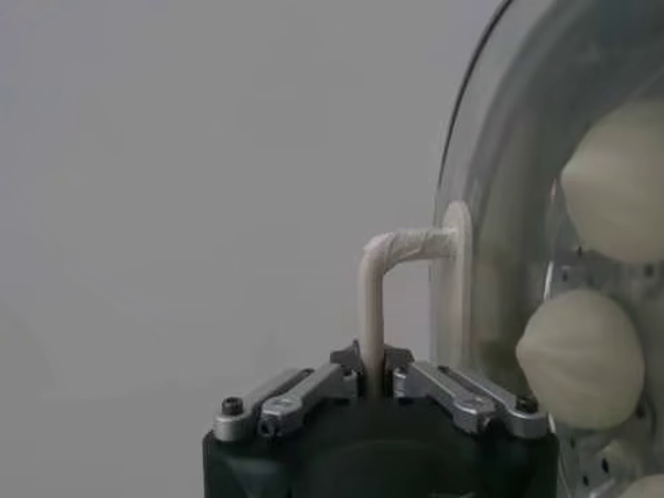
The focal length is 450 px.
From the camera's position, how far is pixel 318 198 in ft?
1.713

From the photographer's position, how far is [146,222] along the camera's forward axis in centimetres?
50.0

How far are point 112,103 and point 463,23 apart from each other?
16.76 inches

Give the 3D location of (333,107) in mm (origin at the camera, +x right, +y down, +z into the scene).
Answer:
(2, -169, 534)

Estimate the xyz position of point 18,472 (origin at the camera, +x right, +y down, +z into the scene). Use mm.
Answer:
(-334, 238, 476)

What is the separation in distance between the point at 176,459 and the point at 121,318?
0.166 meters

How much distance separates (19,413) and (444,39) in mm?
647

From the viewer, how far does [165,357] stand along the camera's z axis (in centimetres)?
49.4

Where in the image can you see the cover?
(490, 230)

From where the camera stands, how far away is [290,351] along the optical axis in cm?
50.6

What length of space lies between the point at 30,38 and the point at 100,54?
7.6cm

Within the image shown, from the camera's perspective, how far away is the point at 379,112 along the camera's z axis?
0.537 metres

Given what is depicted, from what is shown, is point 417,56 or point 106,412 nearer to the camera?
point 106,412

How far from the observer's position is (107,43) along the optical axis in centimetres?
50.8

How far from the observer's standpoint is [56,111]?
49.5cm

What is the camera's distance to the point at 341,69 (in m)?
0.540
